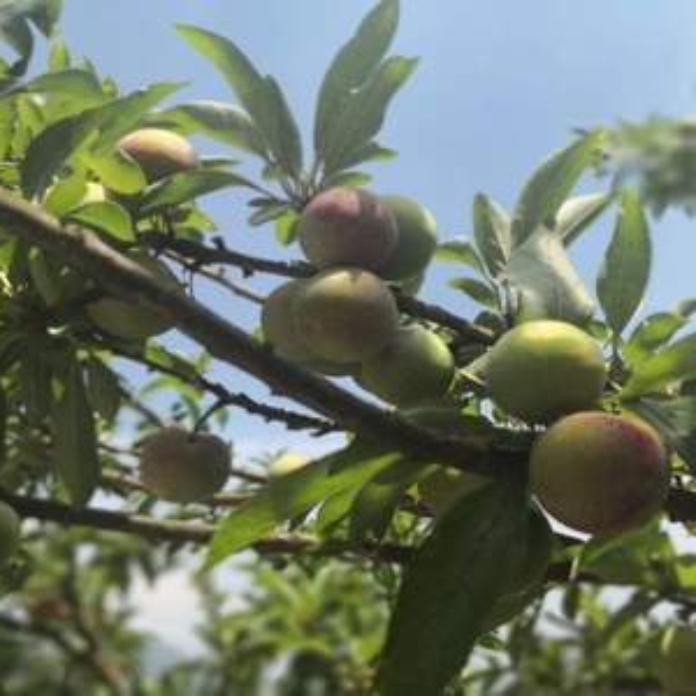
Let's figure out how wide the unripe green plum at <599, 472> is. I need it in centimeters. 3.8
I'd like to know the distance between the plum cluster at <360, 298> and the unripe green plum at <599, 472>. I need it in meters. 0.108
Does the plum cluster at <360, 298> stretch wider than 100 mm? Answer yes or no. no
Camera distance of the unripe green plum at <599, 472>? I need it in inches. 16.8
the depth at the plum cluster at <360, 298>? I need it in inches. 19.5
